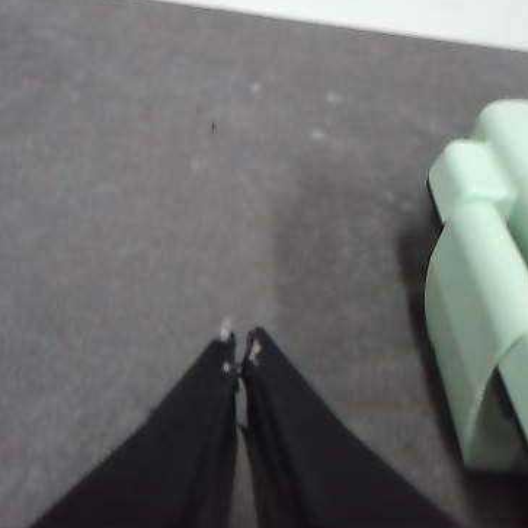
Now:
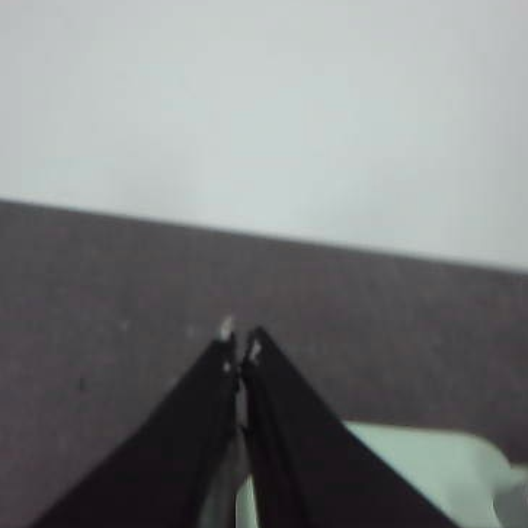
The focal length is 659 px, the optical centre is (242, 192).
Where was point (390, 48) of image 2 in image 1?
out of view
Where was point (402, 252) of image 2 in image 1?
out of view
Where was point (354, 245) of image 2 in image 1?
[507, 46]
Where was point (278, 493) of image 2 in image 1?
on the gripper
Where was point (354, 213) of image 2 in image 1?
[510, 2]
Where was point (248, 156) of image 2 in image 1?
out of view
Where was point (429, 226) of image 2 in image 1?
out of view
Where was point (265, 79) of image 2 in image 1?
out of view
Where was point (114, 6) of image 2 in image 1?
out of view
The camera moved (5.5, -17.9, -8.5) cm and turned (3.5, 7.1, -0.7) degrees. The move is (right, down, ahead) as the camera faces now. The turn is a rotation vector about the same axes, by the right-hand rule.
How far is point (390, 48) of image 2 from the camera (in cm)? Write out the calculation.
In image 1: out of view, so can't triangulate
Depth ≈ 72.3 cm
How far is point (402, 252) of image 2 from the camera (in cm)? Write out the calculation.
In image 1: out of view, so can't triangulate
Depth ≈ 85.6 cm
